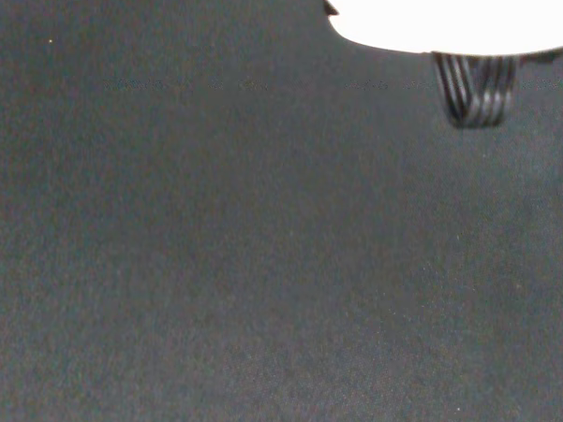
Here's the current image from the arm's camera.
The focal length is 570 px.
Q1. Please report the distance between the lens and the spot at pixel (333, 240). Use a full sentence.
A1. Seen from the camera, the spot at pixel (333, 240) lies at a depth of 21.0cm.

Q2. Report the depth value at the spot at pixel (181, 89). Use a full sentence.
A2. In camera coordinates, the spot at pixel (181, 89) has a depth of 21.2cm.

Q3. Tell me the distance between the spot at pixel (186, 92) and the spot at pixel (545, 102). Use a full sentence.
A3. Between the spot at pixel (186, 92) and the spot at pixel (545, 102), the distance is 13.3cm.

